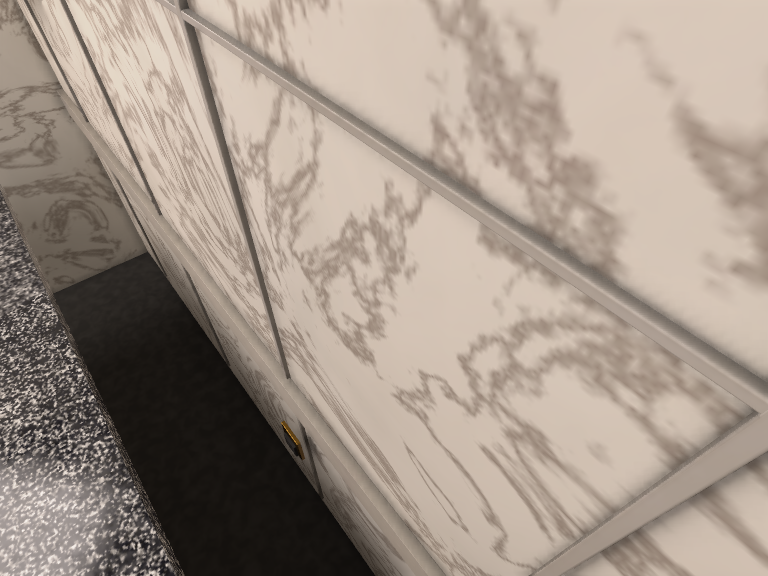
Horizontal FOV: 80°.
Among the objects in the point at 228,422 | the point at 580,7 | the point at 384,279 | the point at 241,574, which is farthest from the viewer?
the point at 228,422

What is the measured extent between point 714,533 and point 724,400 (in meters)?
0.09

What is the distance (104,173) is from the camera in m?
2.05

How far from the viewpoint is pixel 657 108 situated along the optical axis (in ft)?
0.51

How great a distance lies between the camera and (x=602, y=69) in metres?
0.16

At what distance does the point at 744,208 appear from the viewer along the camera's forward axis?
150 millimetres

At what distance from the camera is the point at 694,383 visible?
19.7cm

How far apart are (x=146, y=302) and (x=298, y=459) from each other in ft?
3.85

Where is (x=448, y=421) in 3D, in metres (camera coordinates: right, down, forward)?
(0.060, 0.124, 0.421)

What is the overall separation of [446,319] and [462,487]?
0.23 metres

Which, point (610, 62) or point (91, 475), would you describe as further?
point (91, 475)

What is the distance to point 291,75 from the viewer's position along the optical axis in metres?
0.34

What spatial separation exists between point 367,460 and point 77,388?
2.119ft

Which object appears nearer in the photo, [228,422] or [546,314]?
[546,314]

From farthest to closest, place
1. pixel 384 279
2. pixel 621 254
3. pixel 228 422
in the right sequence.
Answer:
pixel 228 422 > pixel 384 279 > pixel 621 254

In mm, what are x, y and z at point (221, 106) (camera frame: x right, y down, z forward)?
(-175, -195, 488)

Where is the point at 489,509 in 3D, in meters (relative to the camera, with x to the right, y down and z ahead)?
(0.104, 0.218, 0.446)

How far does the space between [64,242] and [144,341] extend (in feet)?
2.01

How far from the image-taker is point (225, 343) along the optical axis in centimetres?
161.6

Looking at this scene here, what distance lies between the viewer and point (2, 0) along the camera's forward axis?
1515 millimetres

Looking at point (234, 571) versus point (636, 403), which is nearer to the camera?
point (636, 403)

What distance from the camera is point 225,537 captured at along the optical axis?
1.53m

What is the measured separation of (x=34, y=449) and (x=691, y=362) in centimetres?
107.6
